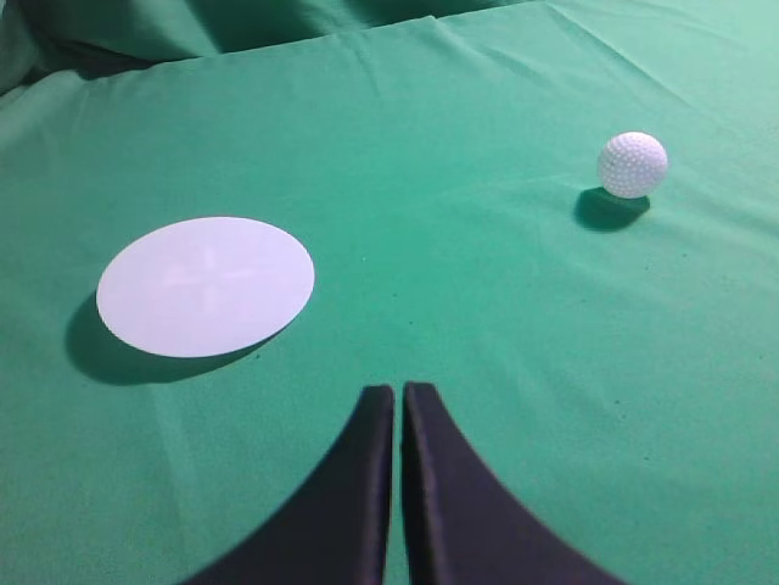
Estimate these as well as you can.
Suppose a fan blew on the golf ball from the side that faces away from the centre of the picture. Which way would it get pushed, right or left? -> Left.
If I draw an arrow from the gripper to the golf ball, does it point right or left? -> Right.
